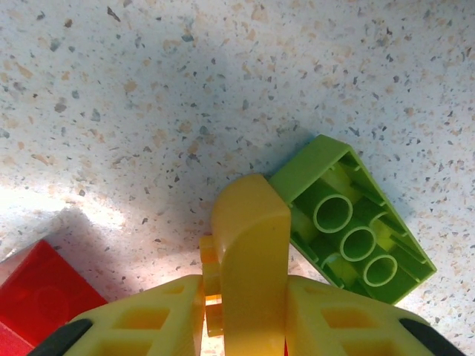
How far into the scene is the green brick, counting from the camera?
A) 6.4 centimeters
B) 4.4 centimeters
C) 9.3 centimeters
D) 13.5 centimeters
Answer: C
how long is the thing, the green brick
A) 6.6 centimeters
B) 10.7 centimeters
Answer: A
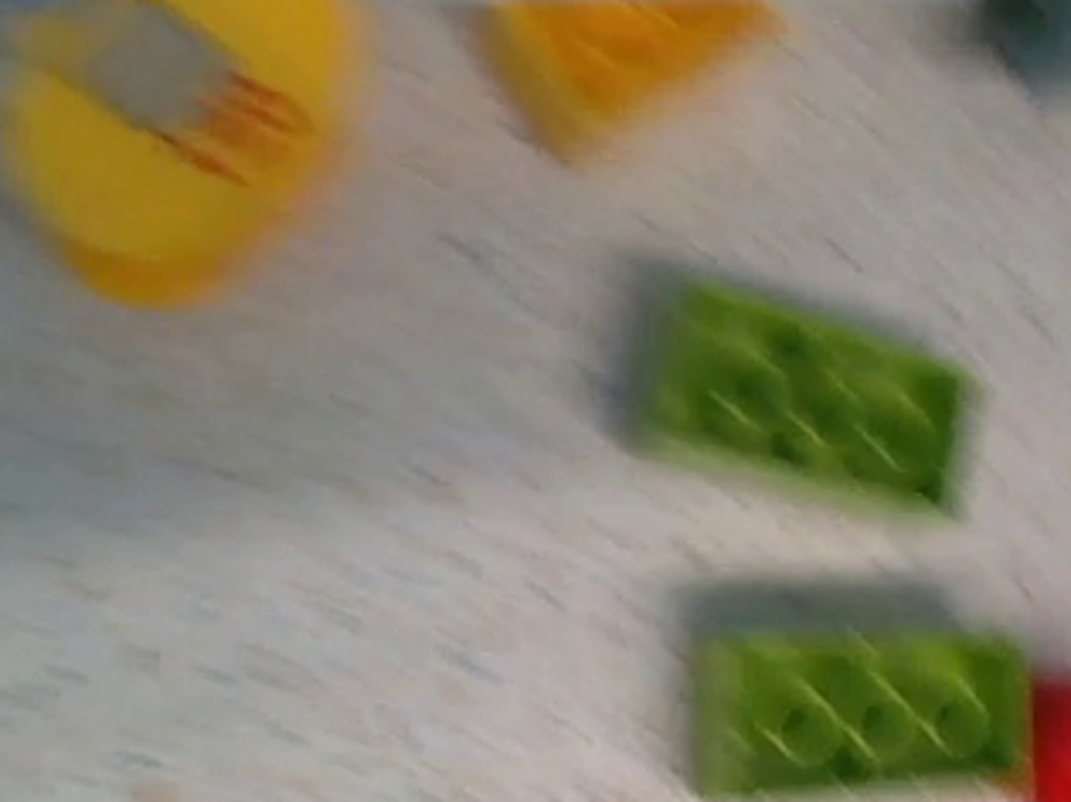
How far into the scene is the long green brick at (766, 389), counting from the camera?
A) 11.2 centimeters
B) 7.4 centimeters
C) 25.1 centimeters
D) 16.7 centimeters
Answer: C
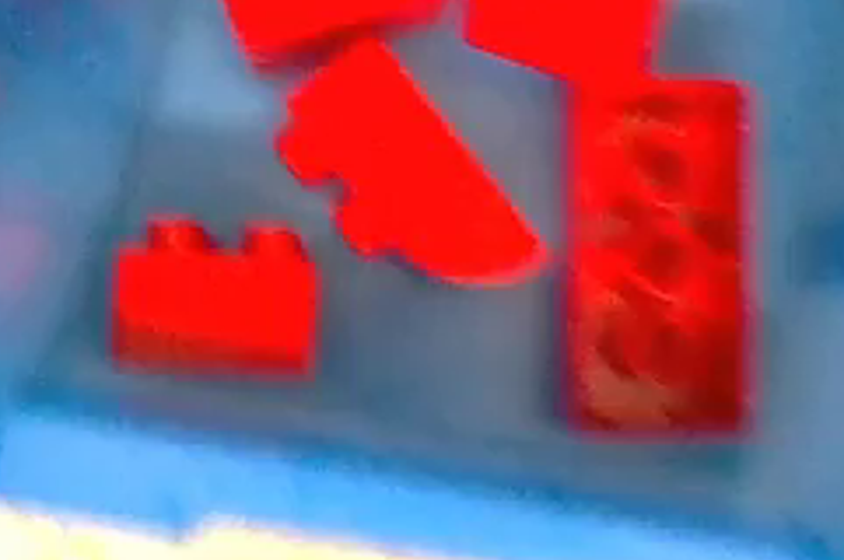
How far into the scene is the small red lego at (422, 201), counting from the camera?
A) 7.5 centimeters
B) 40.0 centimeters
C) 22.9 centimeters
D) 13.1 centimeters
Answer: C
